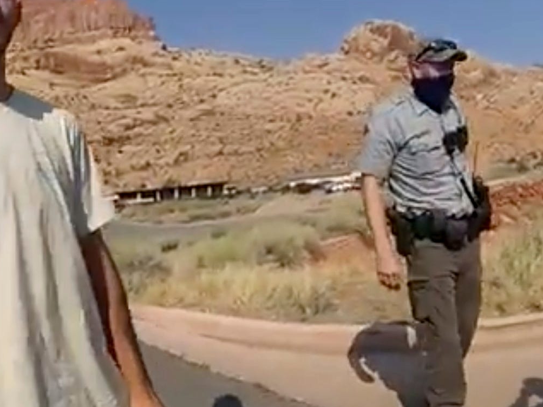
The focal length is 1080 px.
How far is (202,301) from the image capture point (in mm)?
2660

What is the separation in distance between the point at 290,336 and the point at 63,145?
135cm

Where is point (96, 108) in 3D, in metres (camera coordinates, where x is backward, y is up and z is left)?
(-2.51, 0.22, 0.41)

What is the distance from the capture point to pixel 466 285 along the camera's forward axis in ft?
8.65

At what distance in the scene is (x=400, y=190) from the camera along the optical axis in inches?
103

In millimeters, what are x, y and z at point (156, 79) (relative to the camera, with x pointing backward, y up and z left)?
(-2539, 292, 271)

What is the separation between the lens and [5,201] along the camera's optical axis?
55.3 inches

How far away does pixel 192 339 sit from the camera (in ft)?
8.67

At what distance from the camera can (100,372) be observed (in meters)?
1.51

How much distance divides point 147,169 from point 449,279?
766mm

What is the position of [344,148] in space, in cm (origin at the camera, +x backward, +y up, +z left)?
(-265, 13, -18)

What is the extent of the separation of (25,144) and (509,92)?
152 centimetres

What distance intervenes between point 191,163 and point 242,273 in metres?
0.30

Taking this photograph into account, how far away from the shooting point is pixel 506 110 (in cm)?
267

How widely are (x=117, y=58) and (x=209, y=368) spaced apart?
0.77m

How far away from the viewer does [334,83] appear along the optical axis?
8.43 feet

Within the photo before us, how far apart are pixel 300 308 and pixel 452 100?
0.65 m

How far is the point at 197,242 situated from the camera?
8.49ft
